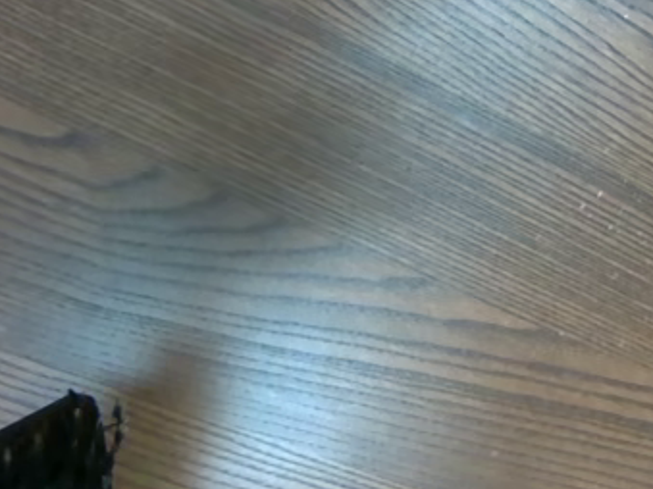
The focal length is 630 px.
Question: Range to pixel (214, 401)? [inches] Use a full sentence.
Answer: Relative to the camera, pixel (214, 401) sits at a depth of 13.7 inches.

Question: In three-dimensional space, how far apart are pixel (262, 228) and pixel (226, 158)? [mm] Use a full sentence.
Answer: The estimated distance from pixel (226, 158) to pixel (262, 228) is 38 millimeters.

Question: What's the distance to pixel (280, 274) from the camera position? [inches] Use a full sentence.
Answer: Measured from the camera, pixel (280, 274) is 12.7 inches away.

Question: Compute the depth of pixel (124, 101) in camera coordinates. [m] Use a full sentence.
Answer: The estimated depth of pixel (124, 101) from the camera is 0.295 meters.

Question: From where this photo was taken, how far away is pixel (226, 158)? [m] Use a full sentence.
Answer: The z-distance from the camera to pixel (226, 158) is 0.303 meters.

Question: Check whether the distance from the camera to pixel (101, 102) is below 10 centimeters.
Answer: no

